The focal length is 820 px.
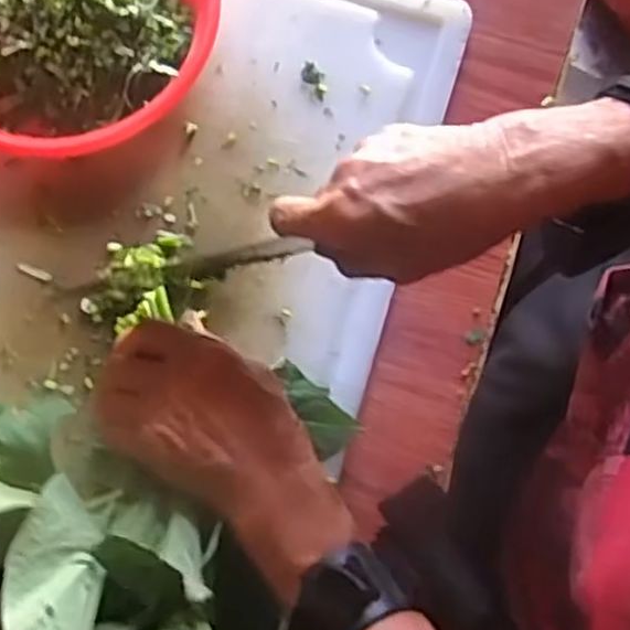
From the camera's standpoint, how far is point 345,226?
377 mm

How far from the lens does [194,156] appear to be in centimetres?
51.5

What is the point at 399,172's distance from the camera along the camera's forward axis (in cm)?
37.3

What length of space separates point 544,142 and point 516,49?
227 mm

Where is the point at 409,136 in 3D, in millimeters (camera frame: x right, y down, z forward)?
(45, -87, 390)

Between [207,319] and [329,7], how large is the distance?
230mm

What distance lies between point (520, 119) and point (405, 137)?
0.053 m

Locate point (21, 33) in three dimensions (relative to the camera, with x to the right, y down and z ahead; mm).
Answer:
(-181, -173, 479)

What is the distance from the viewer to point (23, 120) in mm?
501

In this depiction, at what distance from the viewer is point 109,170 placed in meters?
0.495

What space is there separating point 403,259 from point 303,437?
11.5 cm

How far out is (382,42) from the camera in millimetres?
540

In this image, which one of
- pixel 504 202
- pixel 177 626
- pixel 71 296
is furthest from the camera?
pixel 71 296

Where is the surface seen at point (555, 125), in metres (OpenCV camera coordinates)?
(0.108, -0.087, 0.370)

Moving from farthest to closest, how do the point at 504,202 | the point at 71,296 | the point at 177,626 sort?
1. the point at 71,296
2. the point at 177,626
3. the point at 504,202

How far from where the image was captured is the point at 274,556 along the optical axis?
414 millimetres

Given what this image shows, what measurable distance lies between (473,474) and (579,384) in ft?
0.230

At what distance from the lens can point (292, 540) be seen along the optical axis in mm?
411

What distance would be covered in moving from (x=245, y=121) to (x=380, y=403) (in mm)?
197

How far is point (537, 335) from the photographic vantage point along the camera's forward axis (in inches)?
19.60

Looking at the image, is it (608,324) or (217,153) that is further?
(217,153)

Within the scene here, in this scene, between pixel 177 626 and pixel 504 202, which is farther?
pixel 177 626

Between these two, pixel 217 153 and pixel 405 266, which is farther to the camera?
pixel 217 153
